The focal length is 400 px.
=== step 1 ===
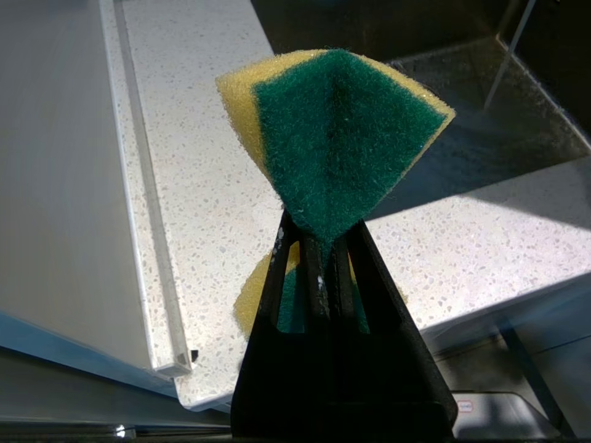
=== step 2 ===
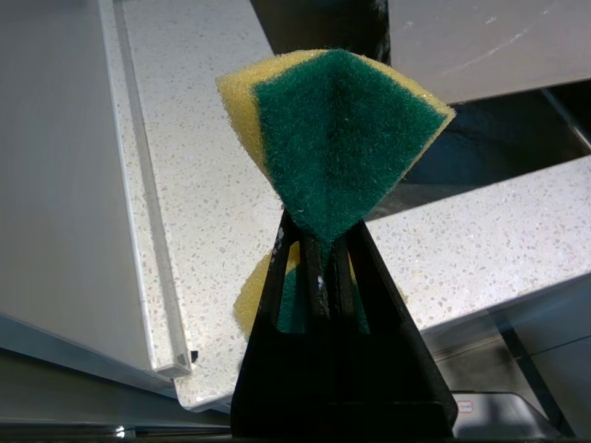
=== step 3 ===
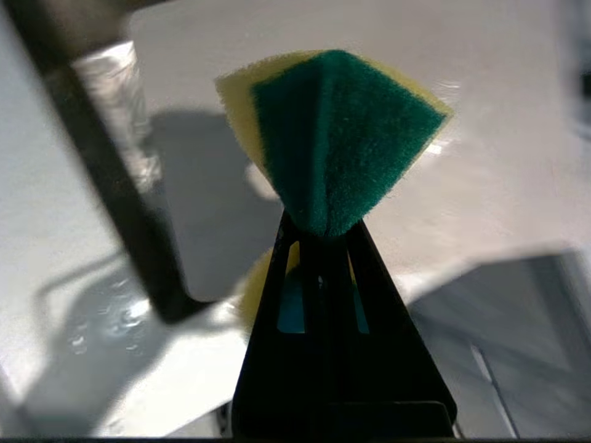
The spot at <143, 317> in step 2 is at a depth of 27.2 cm.
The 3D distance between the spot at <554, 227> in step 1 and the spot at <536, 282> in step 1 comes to 5.6 cm.
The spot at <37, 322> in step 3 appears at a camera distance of 39.8 cm.
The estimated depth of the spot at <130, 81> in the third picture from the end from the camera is 41.7 cm.
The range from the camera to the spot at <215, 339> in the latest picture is 43.1 cm.
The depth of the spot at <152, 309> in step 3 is 41.8 cm.
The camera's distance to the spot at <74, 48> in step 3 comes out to 43.5 cm.
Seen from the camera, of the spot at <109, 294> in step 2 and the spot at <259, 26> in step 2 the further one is the spot at <259, 26> in step 2.
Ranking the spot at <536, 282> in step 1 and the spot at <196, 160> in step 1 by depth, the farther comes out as the spot at <196, 160> in step 1.
